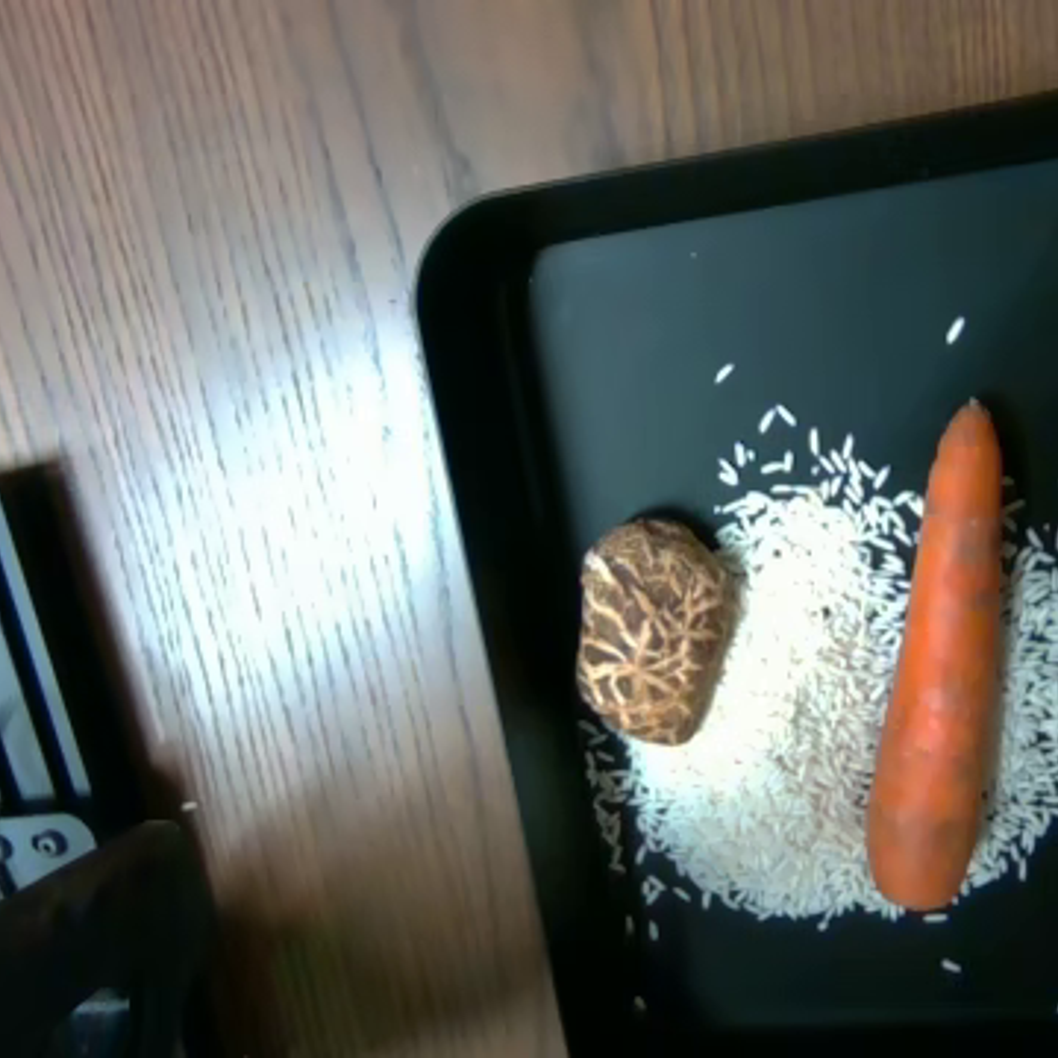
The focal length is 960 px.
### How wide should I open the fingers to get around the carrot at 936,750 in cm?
My estimate is 2.5 centimetres.

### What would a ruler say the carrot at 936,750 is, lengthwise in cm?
Probably 12.8 centimetres.

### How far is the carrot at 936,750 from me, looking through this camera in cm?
Around 24.8 centimetres.

